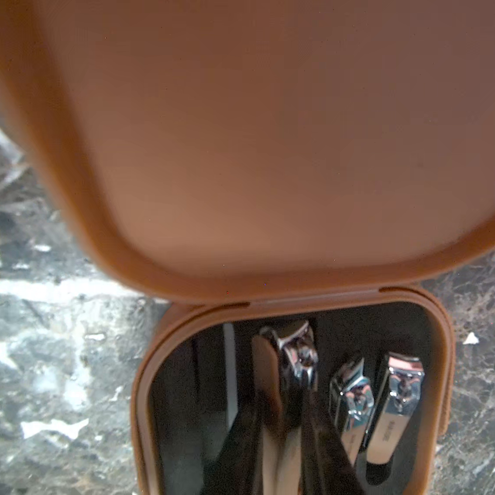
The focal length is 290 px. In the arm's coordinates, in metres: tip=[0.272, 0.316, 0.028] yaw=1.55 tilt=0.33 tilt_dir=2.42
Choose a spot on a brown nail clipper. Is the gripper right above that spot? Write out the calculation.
Brown nail clipper: pixel (297, 353)
Where the gripper would land: (282, 407)
Gap right in the image ≈ 0.005 m
Gap up in the image ≈ 0.019 m
Image right, in the arm's axes = (cos(yaw), sin(yaw)) = (cos(1.55), sin(1.55)) = (0.021, 1.000)
Image up, in the arm's axes = (-sin(yaw), cos(yaw)) = (-1.000, 0.021)
Move = gap right × image right + gap up × image up = 0.005 × (0.021, 1.000) + 0.019 × (-1.000, 0.021) = (-0.019, 0.005) m
Goal = tip + move = (0.272, 0.316) + (-0.019, 0.005) = (0.253, 0.321) m
Length of the move = √((-0.019)² + 0.005²) = 0.01965 m
Lined up (within 0.02 m)? 0.01965 < 0.02, so yes
